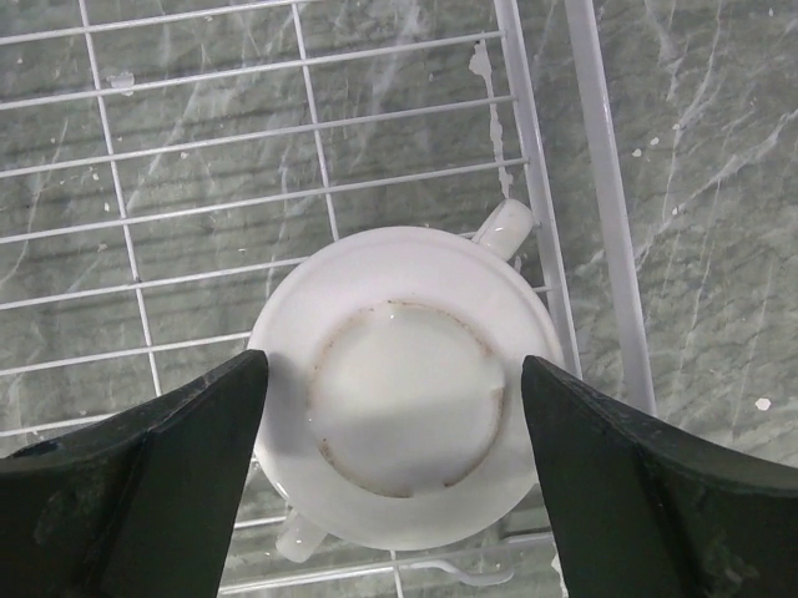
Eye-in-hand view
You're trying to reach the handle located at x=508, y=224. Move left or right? right
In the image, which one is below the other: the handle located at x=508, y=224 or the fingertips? The fingertips.
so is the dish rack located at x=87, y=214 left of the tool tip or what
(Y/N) Y
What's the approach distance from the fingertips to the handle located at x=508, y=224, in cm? 4.5 cm forward.
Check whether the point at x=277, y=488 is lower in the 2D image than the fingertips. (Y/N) Y.
